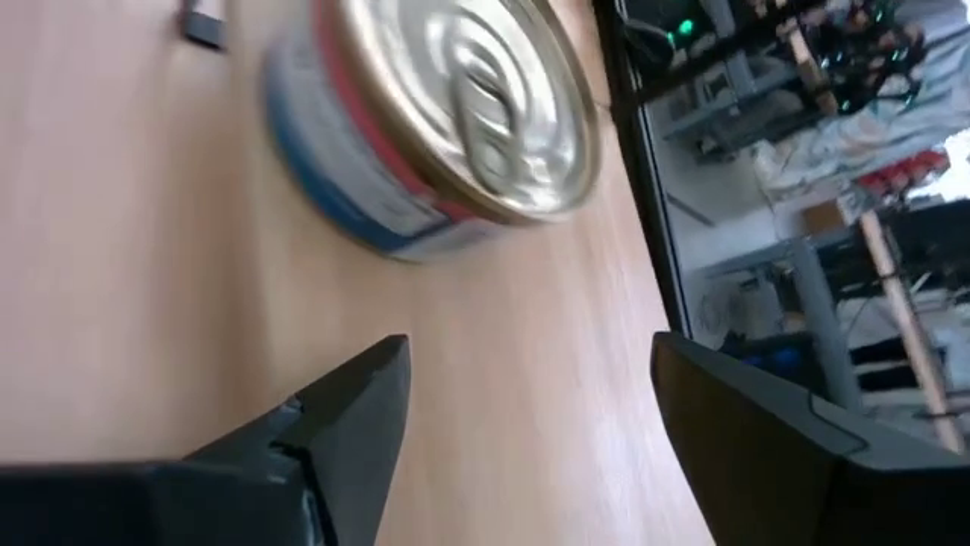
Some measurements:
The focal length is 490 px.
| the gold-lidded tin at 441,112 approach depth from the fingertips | 1.1 cm. |
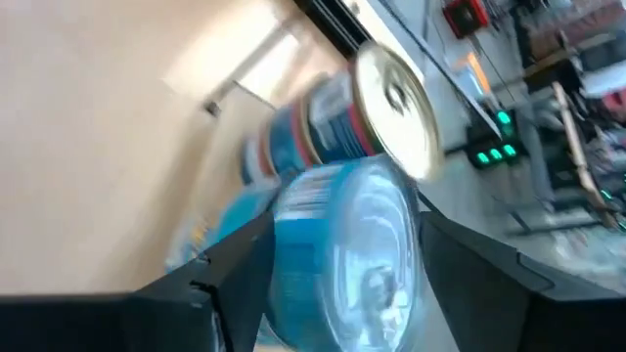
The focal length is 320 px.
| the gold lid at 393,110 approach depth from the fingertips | 9.4 cm. |
